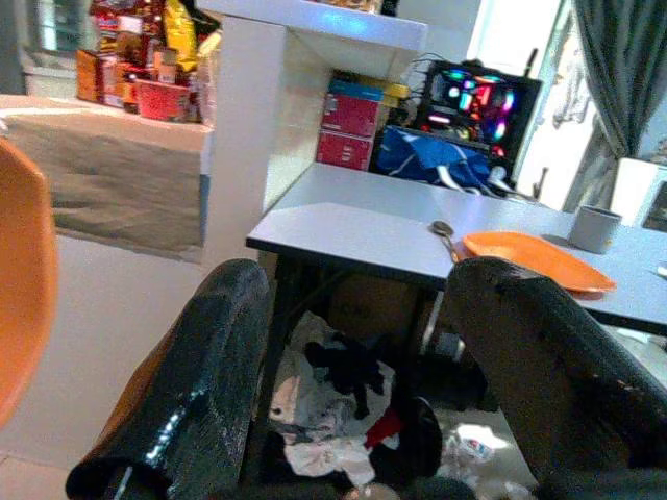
How far away from the viewer does point (297, 163) sit?

92.0 centimeters.

Point (217, 184) and point (231, 285): which one is nearer to the camera?

Point (231, 285) is closest.

Distance of point (245, 300) from the lens?

It's roughly 8.2 centimeters from the lens.

Find the depth of point (372, 110).

117.0 centimeters or so.

Could you check if point (622, 291) is closer to the camera than 100 centimeters? (yes/no)

Yes

From the camera, how far is point (348, 81)?

Roughly 122.2 centimeters.

